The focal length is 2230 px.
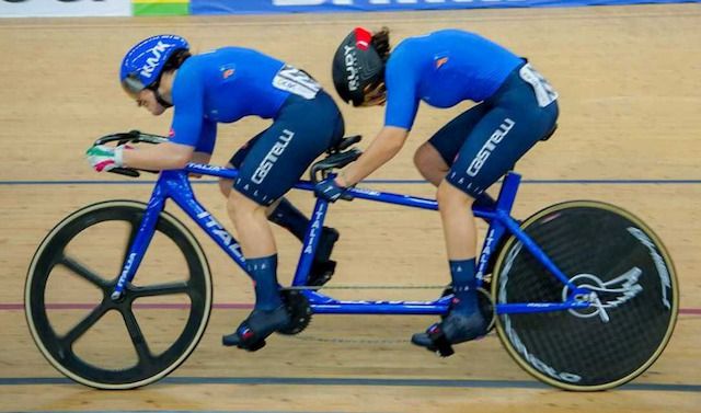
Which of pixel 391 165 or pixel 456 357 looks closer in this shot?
pixel 456 357

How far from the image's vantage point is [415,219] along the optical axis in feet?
36.6

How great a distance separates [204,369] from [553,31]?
1054 cm

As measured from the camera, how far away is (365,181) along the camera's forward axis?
1236 cm

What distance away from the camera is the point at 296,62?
16.6 m

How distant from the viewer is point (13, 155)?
13469mm

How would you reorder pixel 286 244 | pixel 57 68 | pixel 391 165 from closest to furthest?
1. pixel 286 244
2. pixel 391 165
3. pixel 57 68

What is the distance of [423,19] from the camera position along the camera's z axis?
18.8 meters

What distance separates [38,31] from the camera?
62.4ft

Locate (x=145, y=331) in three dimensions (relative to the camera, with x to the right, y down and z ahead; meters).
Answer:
(-0.77, 0.47, 8.31)

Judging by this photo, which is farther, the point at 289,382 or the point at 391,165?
the point at 391,165

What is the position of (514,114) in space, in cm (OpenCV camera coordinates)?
(52, -29, 707)

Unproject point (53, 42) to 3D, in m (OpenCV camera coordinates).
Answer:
(-2.44, -1.35, 18.27)

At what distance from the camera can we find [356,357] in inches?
315

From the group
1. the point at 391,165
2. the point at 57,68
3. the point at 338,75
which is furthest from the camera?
the point at 57,68

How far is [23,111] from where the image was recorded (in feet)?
49.2

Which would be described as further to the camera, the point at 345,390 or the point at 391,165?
the point at 391,165

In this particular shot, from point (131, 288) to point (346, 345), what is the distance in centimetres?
111

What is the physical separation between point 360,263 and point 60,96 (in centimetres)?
588

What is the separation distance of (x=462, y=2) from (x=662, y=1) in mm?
1752

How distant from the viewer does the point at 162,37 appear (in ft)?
24.4

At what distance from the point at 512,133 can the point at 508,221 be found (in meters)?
0.35

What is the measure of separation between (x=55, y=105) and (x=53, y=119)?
18.8 inches
